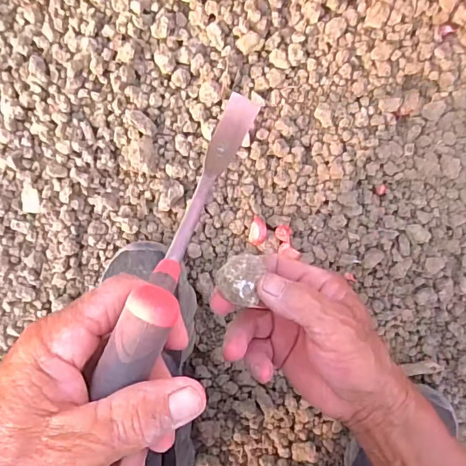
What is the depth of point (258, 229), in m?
0.47
